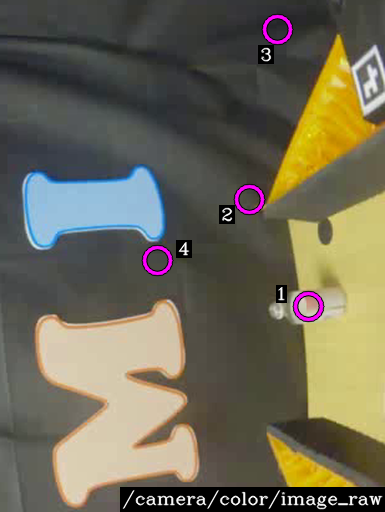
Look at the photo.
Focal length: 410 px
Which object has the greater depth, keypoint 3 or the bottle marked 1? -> Between keypoint 3 and the bottle marked 1, the greater distance from the camera belongs to keypoint 3.
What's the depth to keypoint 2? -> In this image, the depth of keypoint 2 is roughly 921 mm.
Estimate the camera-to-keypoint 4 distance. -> From where the picture was taken, keypoint 4 is about 802 mm away.
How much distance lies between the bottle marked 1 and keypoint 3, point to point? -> The straight-line distance between the bottle marked 1 and keypoint 3 is 678 mm.
